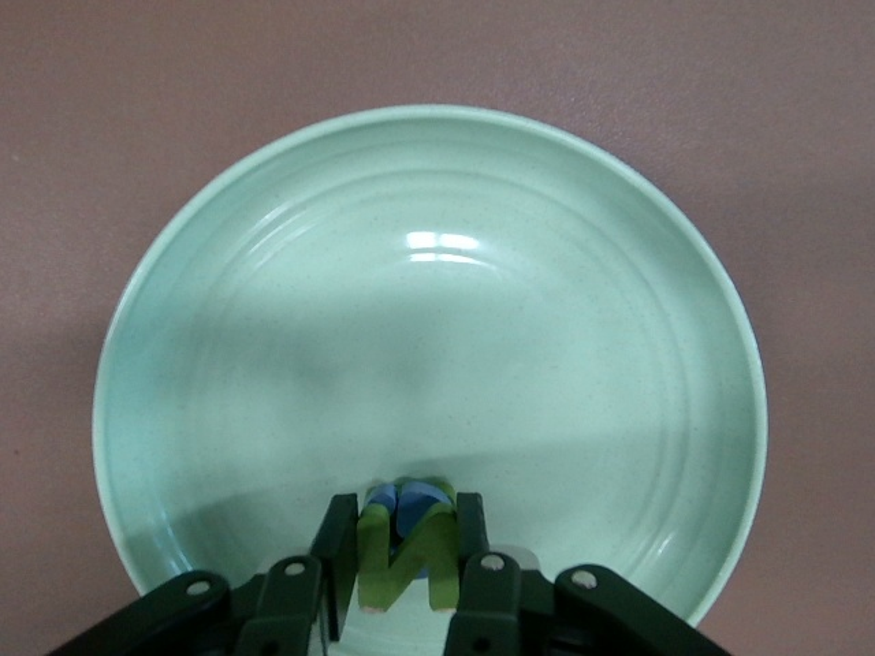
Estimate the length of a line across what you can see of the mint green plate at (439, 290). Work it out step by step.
Actual size ≈ 18.3 cm
Edge pixels: (108, 337), (762, 375)
Size in the image = √((762 − 108)² + (375 − 337)²) = 655 px
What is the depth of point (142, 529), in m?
0.162
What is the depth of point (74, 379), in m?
0.175
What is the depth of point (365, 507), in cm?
15.3
